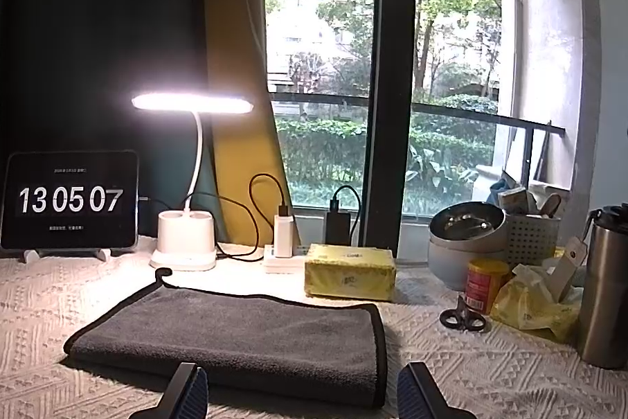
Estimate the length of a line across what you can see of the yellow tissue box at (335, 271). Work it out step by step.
Physical size ~ 12.0 cm
Edge pixels: (304, 269), (394, 275)
Apparent size = sqrt((394 - 304)**2 + (275 - 269)**2) = 90 px
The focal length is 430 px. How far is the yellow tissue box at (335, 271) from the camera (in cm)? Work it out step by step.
Depth = focal length * physical size / apparent size = 430 * 12.0 / 90 = 57.3 cm
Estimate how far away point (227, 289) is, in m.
0.589
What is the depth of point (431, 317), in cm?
51.8
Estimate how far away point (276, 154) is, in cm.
66.3
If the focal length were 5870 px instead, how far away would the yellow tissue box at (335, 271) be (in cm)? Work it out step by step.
Depth = focal length * physical size / apparent size = 5870 * 12.0 / 90 = 782.7 cm
